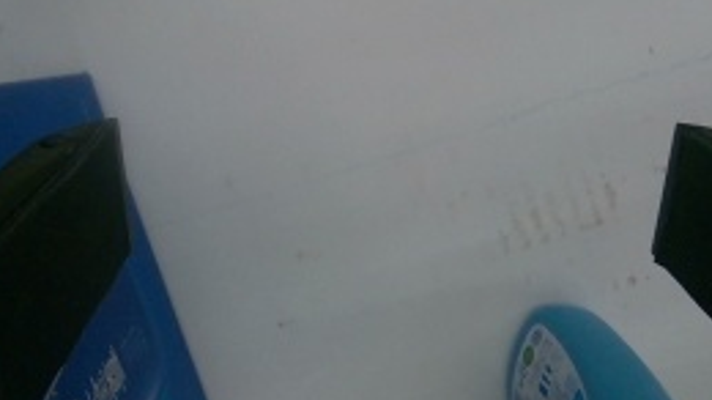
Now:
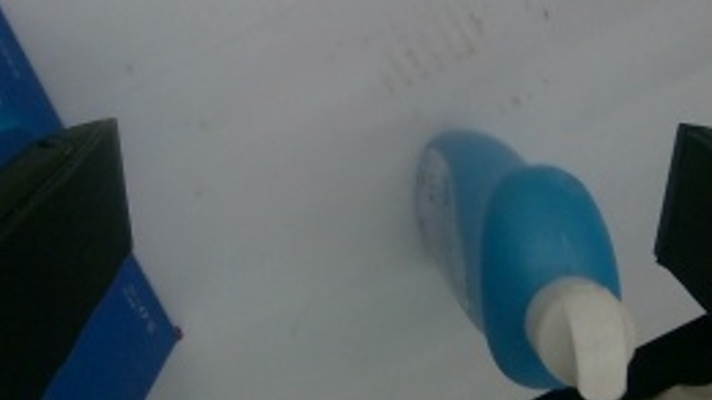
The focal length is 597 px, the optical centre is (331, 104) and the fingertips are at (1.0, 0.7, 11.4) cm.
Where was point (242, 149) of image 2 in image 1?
[336, 288]
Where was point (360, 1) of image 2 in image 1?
[492, 152]
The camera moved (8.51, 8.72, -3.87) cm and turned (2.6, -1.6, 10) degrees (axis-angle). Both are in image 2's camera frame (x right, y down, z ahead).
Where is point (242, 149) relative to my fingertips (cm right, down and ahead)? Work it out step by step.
Match in image 1: (336, 288)
Lens distortion: small
Corrected for the turn = (336, 288) rotated by (-2.6, 1.6, -10) degrees = (388, 313)
Parallax in y = 313 - 149 = 164 px
Pixels from centre = 313 - 104 = 209 px
Depth = (focal length * move down - pixels from centre * move ahead) / parallax = (597 * 8.72 - 209 * (-3.87)) / 164 = (5205.84 - (-808.83)) / 164 = 6014.67 / 164 = 36.7 cm
Right of the camera = (x - centre x) * depth / focal length = (242 - 331) * 36.7 / 597 = -5.5 cm
Down from the camera = (y - centre y) * depth / focal length = (149 - 104) * 36.7 / 597 = 2.8 cm
From the fingertips = (right, down, depth) - fingertips = (-5.5, 2.8, 36.7) - (1.0, 0.7, 11.4) = (-6.5, 2.1, 25.3) cm
Between the fingers? no
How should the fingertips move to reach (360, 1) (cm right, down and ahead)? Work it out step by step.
Match in image 1: (492, 152)
Lens distortion: small
Corrected for the turn = (492, 152) rotated by (-2.6, 1.6, -10) degrees = (519, 149)
Parallax in x = 519 - 360 = 159 px
Pixels from centre = 519 - 331 = 188 px
Depth = (focal length * move right - pixels from centre * move ahead) / parallax = (597 * 8.51 - 188 * (-3.87)) / 159 = (5080.47 - (-727.56)) / 159 = 5808.03 / 159 = 36.5 cm
Right of the camera = (x - centre x) * depth / focal length = (360 - 331) * 36.5 / 597 = 1.8 cm
Down from the camera = (y - centre y) * depth / focal length = (1 - 104) * 36.5 / 597 = -6.3 cm
From the fingertips = (right, down, depth) - fingertips = (1.8, -6.3, 36.5) - (1.0, 0.7, 11.4) = (0.8, -7.0, 25.1) cm
Between the fingers? no
